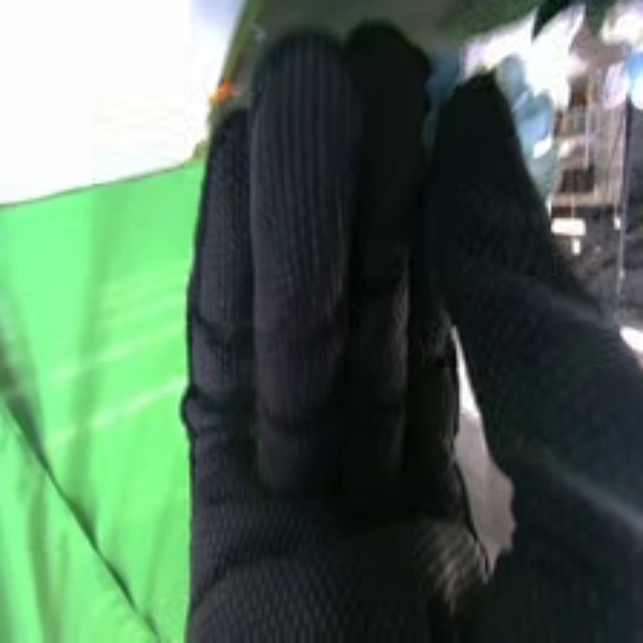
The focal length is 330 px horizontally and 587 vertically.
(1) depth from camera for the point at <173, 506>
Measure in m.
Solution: Close to 1.276 meters.
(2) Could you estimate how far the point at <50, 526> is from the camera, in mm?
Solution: It's roughly 1097 millimeters from the lens.
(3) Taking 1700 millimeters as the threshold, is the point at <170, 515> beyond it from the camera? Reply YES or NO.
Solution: NO
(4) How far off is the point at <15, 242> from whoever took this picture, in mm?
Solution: I'd say 952 millimeters.
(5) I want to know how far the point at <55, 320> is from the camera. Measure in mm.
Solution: Looks like 1020 millimeters.
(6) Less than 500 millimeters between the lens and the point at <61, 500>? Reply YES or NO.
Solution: NO
